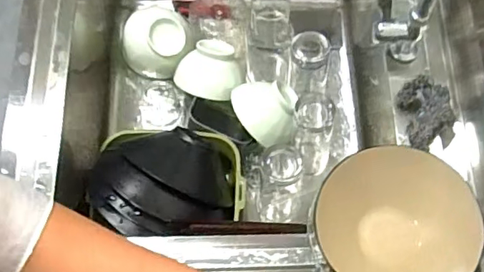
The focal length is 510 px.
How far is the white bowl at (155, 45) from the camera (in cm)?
81.8
